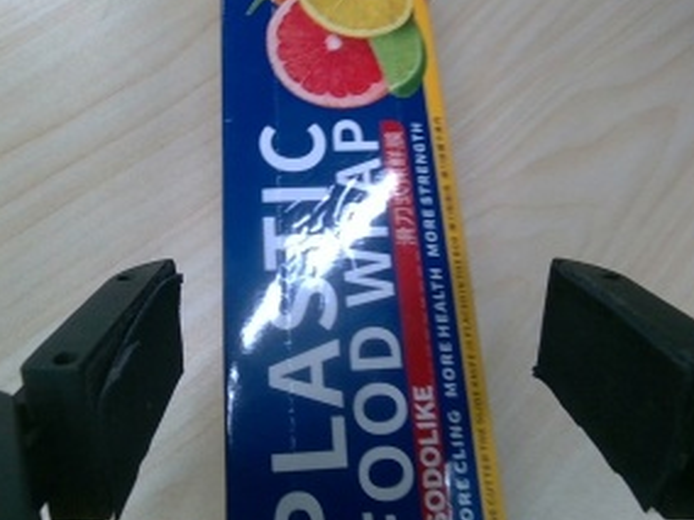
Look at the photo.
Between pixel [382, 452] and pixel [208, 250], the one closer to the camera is pixel [382, 452].
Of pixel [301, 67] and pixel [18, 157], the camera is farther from pixel [18, 157].
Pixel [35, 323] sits 14.2 centimeters from the camera.
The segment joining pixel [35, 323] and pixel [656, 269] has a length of 19.4 centimeters.
